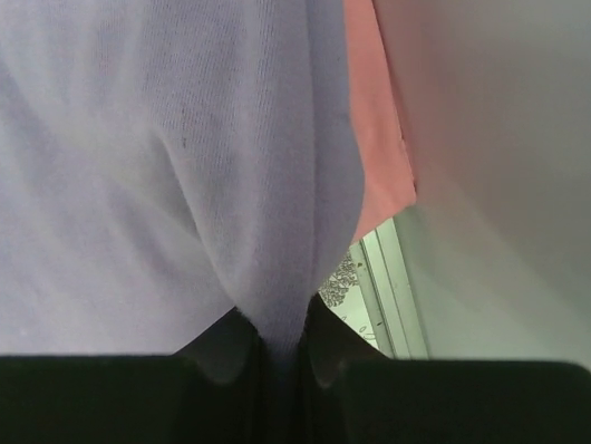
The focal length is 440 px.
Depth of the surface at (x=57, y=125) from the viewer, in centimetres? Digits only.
16.8
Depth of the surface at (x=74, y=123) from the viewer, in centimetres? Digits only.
16.3
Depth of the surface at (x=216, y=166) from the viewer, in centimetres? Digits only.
12.6
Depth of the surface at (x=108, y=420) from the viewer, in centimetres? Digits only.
3.1
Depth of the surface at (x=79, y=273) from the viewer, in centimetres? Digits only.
18.4
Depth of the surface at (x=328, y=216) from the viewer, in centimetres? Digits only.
12.3
